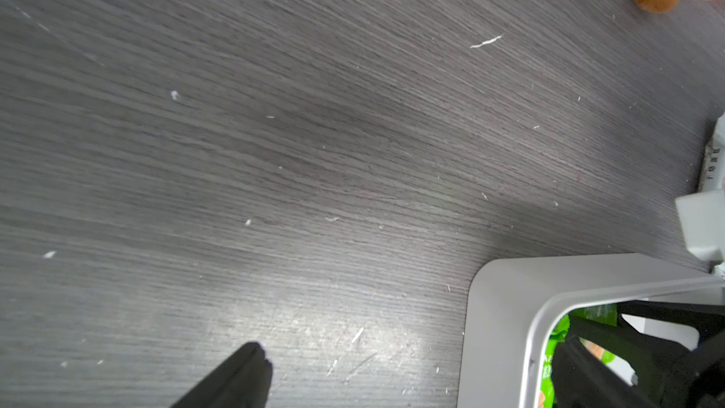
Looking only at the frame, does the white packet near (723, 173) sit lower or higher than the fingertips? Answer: Higher
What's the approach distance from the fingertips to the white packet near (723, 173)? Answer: 18.2 centimeters
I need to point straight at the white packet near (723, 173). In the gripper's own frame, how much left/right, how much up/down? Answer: Right 28.3 centimeters; down 2.1 centimeters
